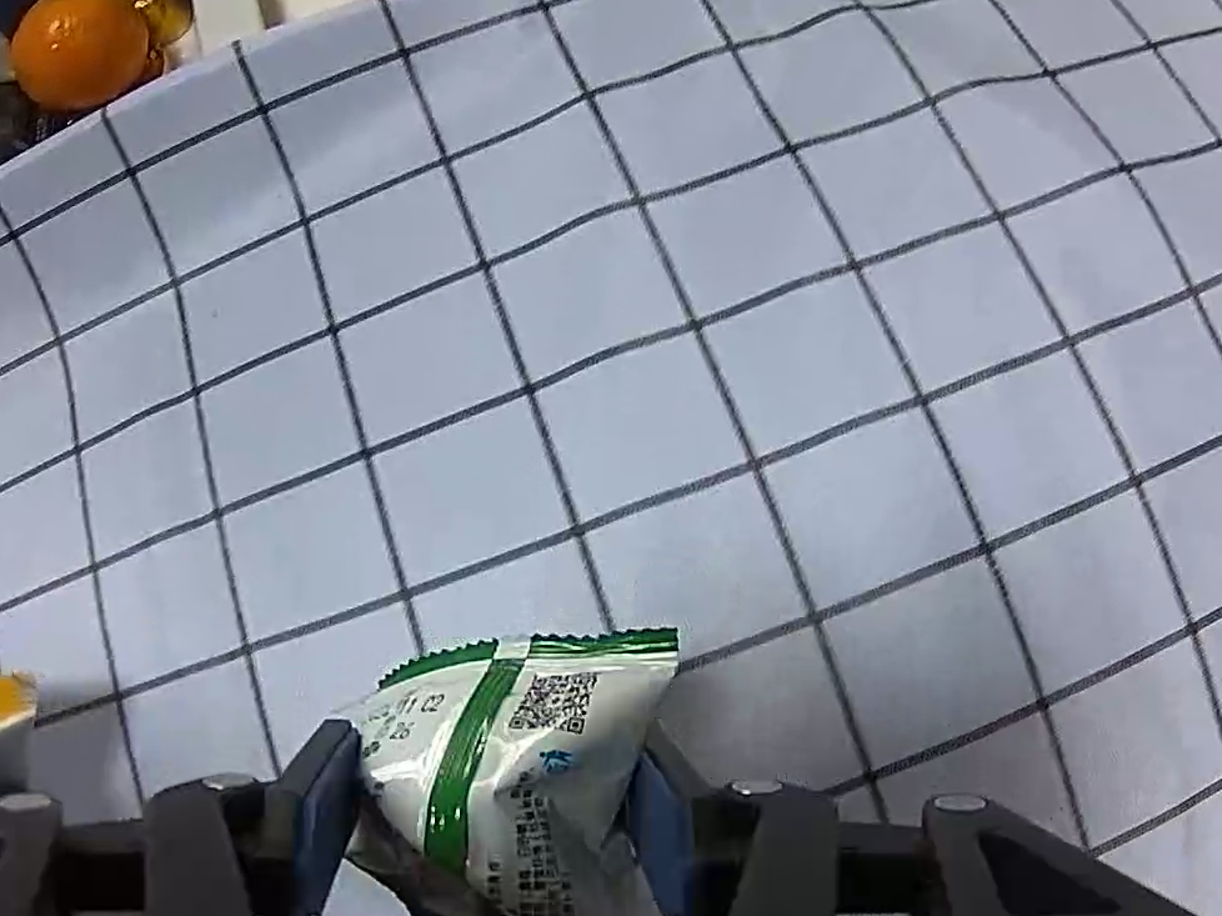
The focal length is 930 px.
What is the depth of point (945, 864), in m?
0.07
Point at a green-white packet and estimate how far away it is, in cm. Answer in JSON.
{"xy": [496, 749], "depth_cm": 11.8}
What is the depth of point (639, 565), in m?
0.20
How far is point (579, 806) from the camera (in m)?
0.12
